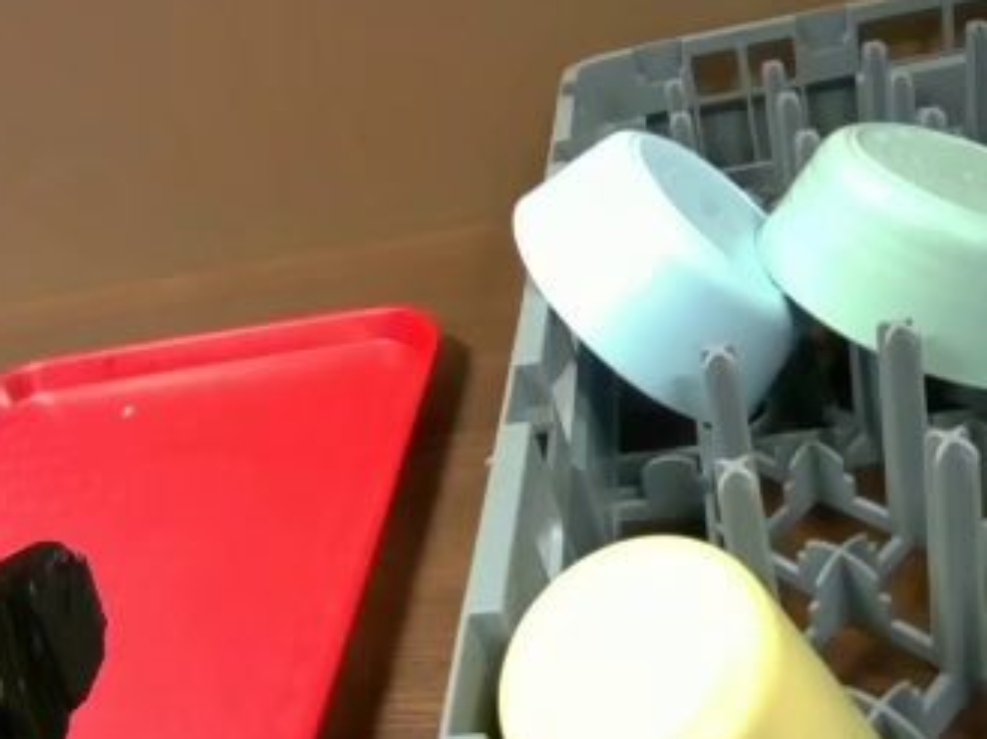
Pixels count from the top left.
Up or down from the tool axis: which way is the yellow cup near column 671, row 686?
down
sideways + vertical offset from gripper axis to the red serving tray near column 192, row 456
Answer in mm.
175 mm to the left and 220 mm down
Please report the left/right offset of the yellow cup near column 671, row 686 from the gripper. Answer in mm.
22 mm to the right
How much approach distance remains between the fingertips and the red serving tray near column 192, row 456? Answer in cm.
about 31 cm
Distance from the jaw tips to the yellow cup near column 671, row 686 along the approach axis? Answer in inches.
about 2 in
